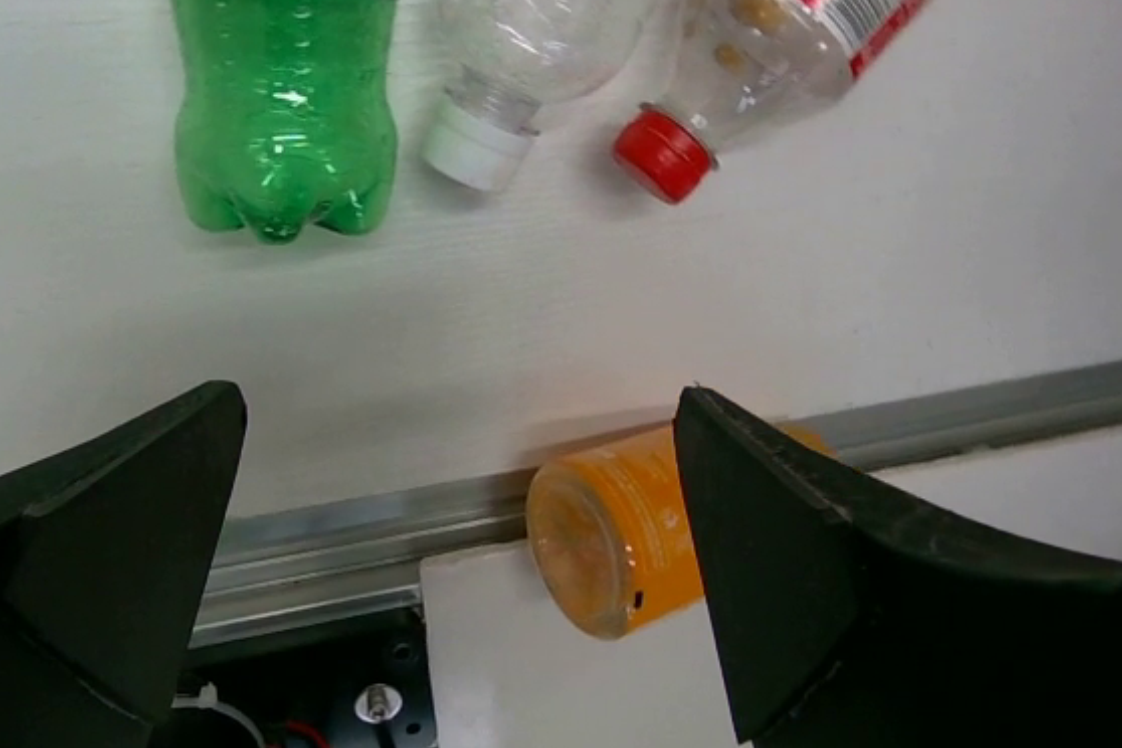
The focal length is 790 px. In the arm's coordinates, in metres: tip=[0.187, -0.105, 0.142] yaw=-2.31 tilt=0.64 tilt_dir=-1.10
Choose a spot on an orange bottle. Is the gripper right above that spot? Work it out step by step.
Orange bottle: at (608, 527)
Where the gripper would land: (375, 254)
Offset right in the picture ≈ 0.066 m
Offset up in the picture ≈ -0.081 m
Picture right, in the arm's axes = (cos(yaw), sin(yaw)) = (cos(-2.31), sin(-2.31)) = (-0.674, -0.739)
Picture up, in the arm's axes = (-sin(yaw), cos(yaw)) = (0.739, -0.674)
Move = offset right · picture right + offset up · picture up = 0.066 · (-0.674, -0.739) + (-0.081) · (0.739, -0.674) = (-0.104, 0.006) m
Goal = tip + move = (0.187, -0.105) + (-0.104, 0.006) = (0.083, -0.099) m
Length of the move = √((-0.104)² + 0.006²) = 0.104 m
Lined up (within 0.02 m)? 0.104 ≥ 0.02, so no
